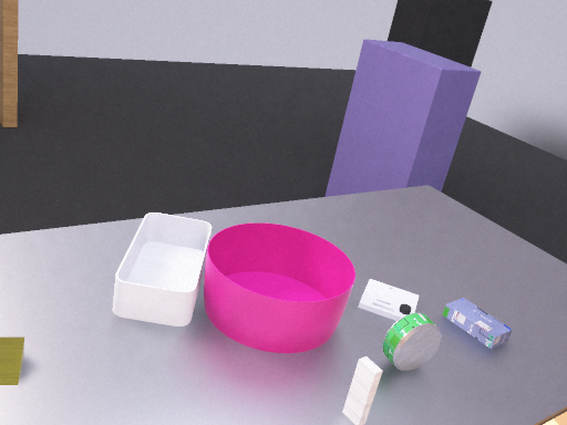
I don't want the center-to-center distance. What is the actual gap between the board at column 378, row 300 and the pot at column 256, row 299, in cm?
around 4.9 cm

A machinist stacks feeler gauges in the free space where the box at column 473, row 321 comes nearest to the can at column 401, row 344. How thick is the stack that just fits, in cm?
around 13.0 cm

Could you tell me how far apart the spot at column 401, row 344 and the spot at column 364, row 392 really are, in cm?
around 12.7 cm

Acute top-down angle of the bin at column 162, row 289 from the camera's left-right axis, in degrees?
around 89°

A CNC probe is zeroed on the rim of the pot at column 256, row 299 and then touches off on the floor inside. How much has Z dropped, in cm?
around 9.2 cm

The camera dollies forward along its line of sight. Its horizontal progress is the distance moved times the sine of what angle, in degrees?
around 65°

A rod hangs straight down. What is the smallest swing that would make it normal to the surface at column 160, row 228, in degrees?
around 90°

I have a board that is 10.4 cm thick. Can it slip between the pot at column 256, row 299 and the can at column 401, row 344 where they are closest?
no

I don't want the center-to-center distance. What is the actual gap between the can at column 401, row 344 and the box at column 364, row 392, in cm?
around 10.3 cm

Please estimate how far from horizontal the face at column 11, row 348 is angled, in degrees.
around 26°

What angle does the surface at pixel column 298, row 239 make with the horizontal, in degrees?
around 89°

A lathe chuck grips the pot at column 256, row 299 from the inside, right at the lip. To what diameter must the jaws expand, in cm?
around 22.8 cm

